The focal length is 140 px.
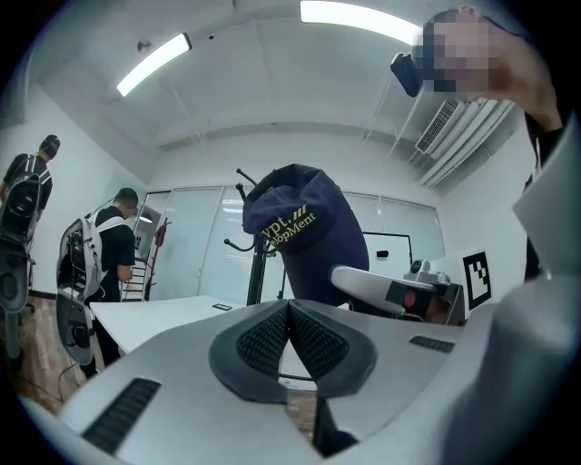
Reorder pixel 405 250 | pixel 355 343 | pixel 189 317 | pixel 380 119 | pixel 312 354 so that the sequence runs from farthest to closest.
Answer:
pixel 380 119, pixel 405 250, pixel 189 317, pixel 312 354, pixel 355 343

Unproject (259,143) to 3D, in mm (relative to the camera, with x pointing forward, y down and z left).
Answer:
(1919, -1399, 494)

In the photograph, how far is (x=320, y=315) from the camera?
0.253 ft

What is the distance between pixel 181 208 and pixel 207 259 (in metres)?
0.970

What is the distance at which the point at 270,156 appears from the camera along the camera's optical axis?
1.826m

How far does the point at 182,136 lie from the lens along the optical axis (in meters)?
1.785

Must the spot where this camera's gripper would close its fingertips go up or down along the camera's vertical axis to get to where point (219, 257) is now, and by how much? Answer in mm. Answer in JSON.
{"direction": "down", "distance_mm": 242}

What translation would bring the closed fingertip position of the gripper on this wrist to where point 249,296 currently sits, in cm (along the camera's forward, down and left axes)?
(33.1, 17.1, 15.1)

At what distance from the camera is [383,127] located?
1423 millimetres

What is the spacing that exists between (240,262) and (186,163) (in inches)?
83.80

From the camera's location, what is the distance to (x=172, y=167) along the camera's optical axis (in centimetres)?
198.7

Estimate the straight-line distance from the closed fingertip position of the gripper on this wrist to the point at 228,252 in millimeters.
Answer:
1577

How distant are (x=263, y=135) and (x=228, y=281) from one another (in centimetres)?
222.5

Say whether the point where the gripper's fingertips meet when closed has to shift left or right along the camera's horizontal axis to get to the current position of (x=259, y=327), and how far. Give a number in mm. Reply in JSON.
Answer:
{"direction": "left", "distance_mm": 26}

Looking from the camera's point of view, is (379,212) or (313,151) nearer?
(379,212)

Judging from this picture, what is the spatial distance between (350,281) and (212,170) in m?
2.375

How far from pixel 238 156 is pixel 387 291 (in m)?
2.336

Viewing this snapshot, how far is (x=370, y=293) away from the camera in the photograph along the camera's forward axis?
0.350 ft

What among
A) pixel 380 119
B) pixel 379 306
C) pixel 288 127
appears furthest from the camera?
pixel 288 127

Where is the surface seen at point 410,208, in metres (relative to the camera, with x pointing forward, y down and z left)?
(1.460, -0.317, -1.595)

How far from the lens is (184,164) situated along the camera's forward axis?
1967 mm

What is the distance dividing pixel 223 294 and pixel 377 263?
5.146ft

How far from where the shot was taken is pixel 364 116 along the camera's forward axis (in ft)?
4.515

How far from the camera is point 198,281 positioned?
1.421 metres

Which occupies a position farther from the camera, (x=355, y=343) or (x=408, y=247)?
(x=408, y=247)

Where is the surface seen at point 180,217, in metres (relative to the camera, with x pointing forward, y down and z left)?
(1.685, -0.217, 1.613)

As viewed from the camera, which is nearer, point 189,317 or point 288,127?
point 189,317
